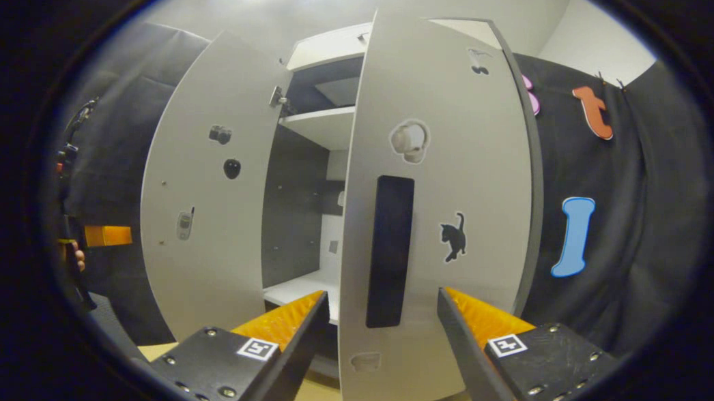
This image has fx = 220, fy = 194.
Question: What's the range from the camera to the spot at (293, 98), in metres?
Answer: 0.445 m

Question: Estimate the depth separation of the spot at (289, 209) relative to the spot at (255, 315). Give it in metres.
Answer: 0.135 m

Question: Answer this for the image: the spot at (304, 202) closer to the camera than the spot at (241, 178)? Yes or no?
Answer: No

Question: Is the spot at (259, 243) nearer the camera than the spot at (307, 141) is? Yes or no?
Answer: Yes

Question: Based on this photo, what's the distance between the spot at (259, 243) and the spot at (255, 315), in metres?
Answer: 0.182 m

